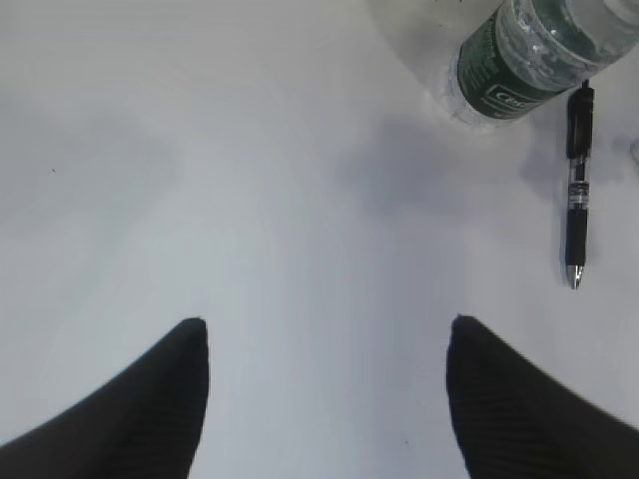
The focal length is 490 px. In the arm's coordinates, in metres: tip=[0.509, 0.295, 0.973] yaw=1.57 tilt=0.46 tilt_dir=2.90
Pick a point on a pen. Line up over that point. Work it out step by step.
Pen: at (582, 100)
Spot straight below the gripper: (288, 295)
Error right in the image ≈ 0.200 m
Error up in the image ≈ 0.134 m
Image right, in the arm's axes = (cos(yaw), sin(yaw)) = (cos(1.57), sin(1.57)) = (0.001, 1.000)
Image up, in the arm's axes = (-sin(yaw), cos(yaw)) = (-1.000, 0.001)
Move = error right · image right + error up · image up = 0.200 · (0.001, 1.000) + 0.134 · (-1.000, 0.001) = (-0.134, 0.200) m
Target = tip + move = (0.509, 0.295) + (-0.134, 0.200) = (0.375, 0.495) m
Length of the move = √((-0.134)² + 0.200²) = 0.241 m
Lined up already (within 0.02 m)? 0.241 ≥ 0.02, so no
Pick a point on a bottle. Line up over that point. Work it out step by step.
Bottle: at (537, 47)
Spot straight below the gripper: (288, 295)
Error right in the image ≈ 0.113 m
Error up in the image ≈ 0.126 m
Image right, in the arm's axes = (cos(yaw), sin(yaw)) = (cos(1.57), sin(1.57)) = (0.001, 1.000)
Image up, in the arm's axes = (-sin(yaw), cos(yaw)) = (-1.000, 0.001)
Move = error right · image right + error up · image up = 0.113 · (0.001, 1.000) + 0.126 · (-1.000, 0.001) = (-0.126, 0.113) m
Target = tip + move = (0.509, 0.295) + (-0.126, 0.113) = (0.383, 0.408) m
Length of the move = √((-0.126)² + 0.113²) = 0.169 m
Lined up already (within 0.02 m)? 0.169 ≥ 0.02, so no
